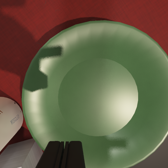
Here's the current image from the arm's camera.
The camera sees the plate near (101,93) at a depth of 19cm.
From where the picture was taken, pixel (120,63) is about 18cm away.
Measured point to point, the plate near (101,93) and pixel (144,82) are 5cm apart.
The estimated distance from pixel (65,9) to pixel (75,10) is 1cm.
From pixel (4,19) to pixel (157,117) it is 22cm.
